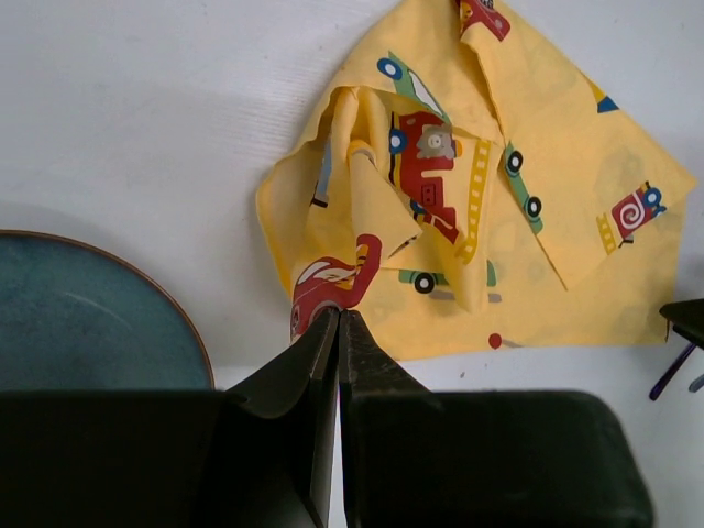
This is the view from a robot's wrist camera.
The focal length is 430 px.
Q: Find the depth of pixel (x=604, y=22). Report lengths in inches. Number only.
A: 14.9
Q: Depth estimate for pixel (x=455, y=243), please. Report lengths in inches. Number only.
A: 12.2
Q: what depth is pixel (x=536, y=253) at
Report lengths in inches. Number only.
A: 14.9
